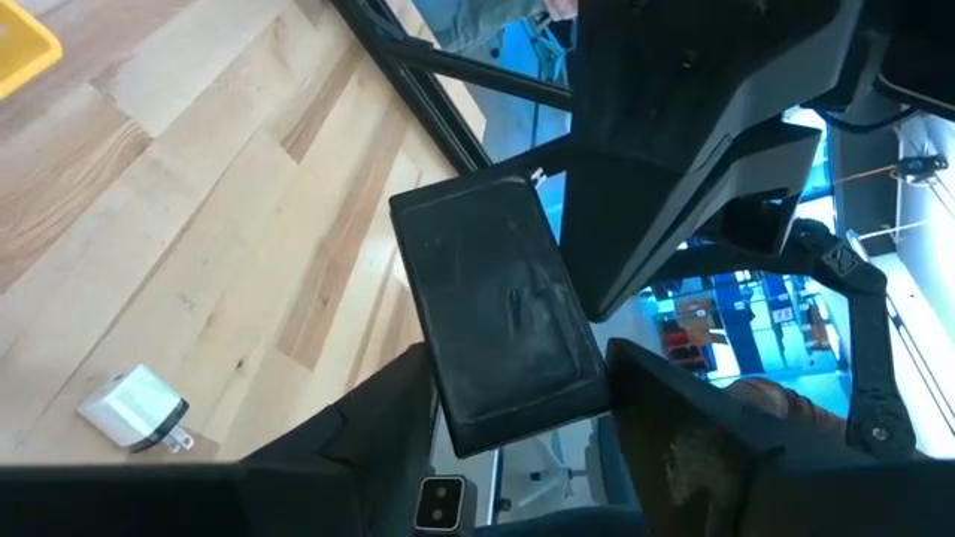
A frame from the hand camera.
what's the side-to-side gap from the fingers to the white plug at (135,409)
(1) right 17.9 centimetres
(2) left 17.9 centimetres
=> 2
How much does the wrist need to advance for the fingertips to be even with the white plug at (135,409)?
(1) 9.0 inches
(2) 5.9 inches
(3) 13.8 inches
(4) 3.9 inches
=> 4
